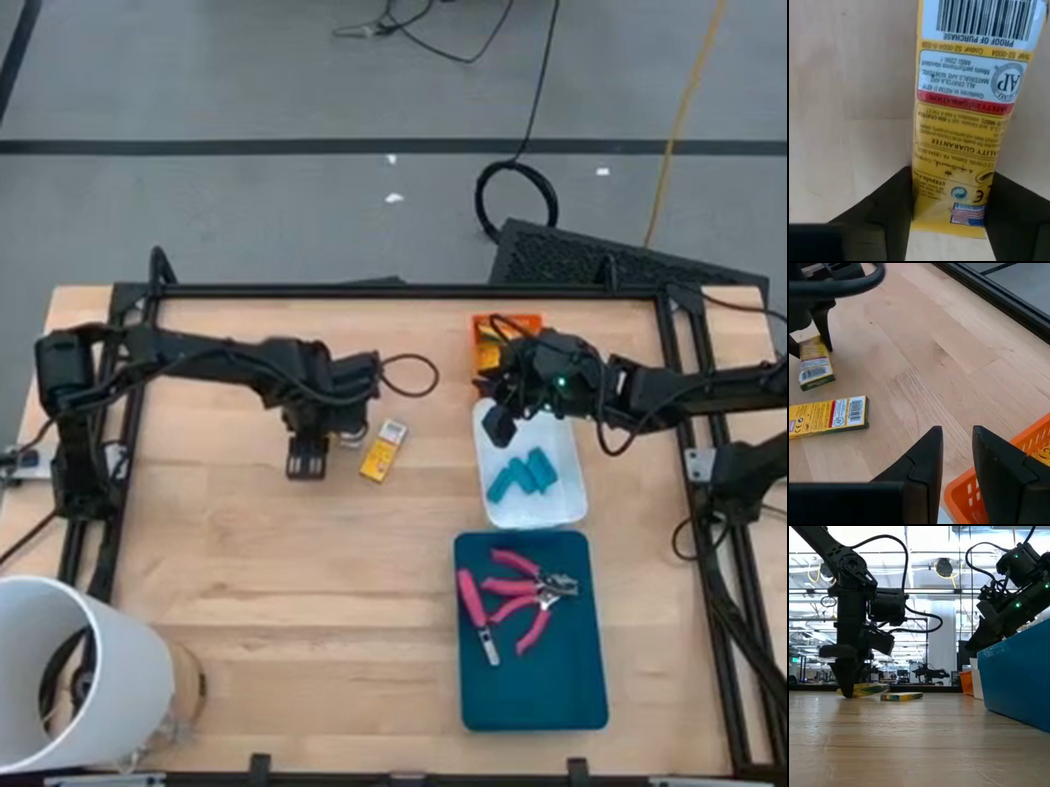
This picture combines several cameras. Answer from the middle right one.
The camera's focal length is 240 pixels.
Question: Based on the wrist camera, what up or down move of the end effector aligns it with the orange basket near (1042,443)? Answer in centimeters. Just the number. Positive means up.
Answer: -4

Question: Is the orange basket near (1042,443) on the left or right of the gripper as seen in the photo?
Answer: right

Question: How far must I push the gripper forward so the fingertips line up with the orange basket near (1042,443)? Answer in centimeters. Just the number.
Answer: 6

